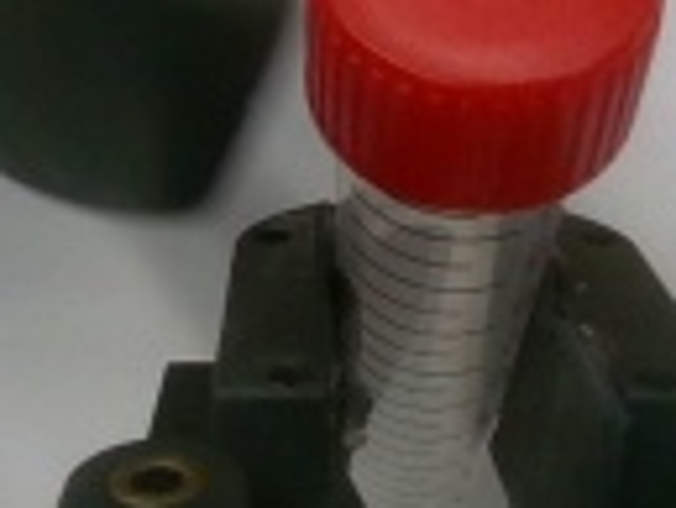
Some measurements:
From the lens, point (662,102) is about 267 millimeters away.
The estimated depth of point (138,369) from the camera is 230 millimeters.
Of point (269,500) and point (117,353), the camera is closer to point (269,500).
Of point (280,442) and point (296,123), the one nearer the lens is point (280,442).
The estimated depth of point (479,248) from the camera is 72 millimeters.
